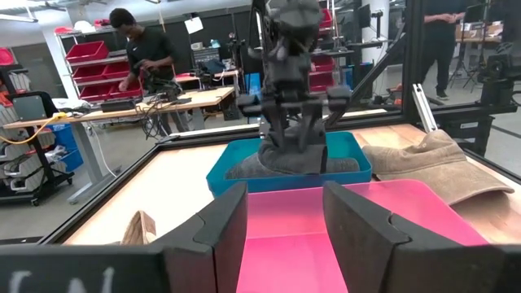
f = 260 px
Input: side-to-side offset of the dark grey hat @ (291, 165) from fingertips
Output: Roughly 3.4 cm to the right.
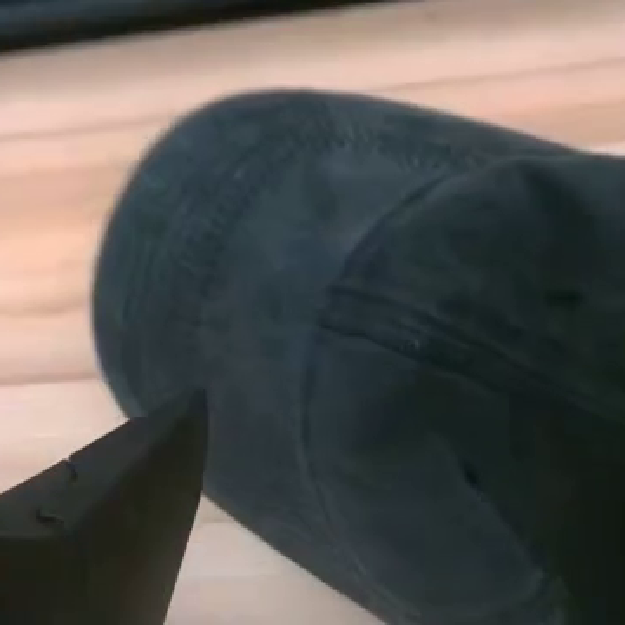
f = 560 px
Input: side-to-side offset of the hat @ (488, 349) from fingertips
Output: Roughly 4.0 cm to the right.
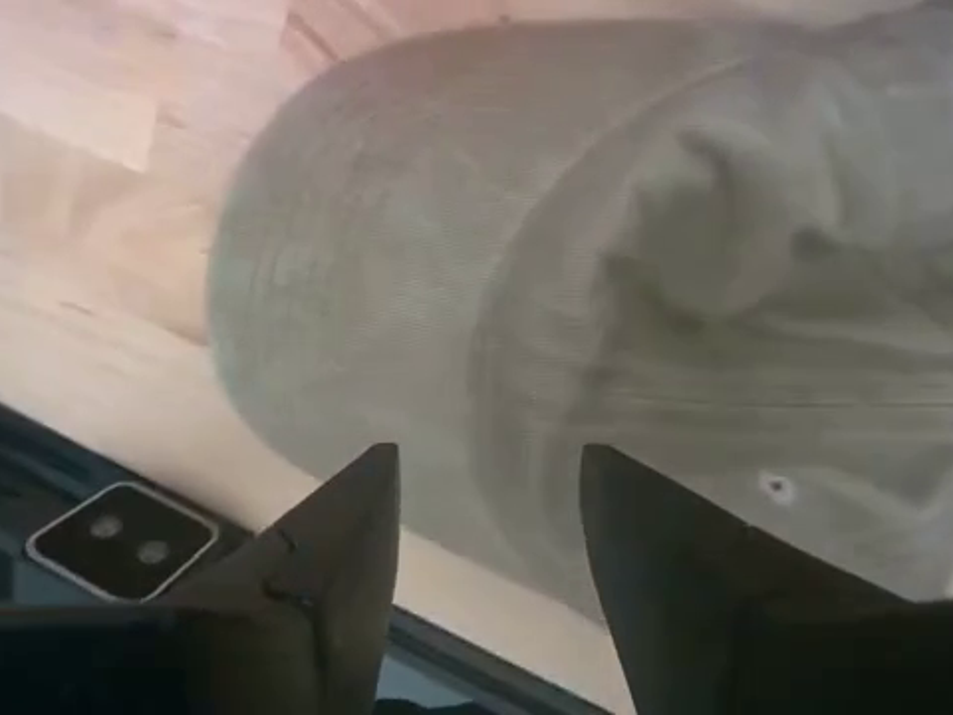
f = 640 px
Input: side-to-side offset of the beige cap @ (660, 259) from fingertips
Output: Roughly 3.1 cm to the right.
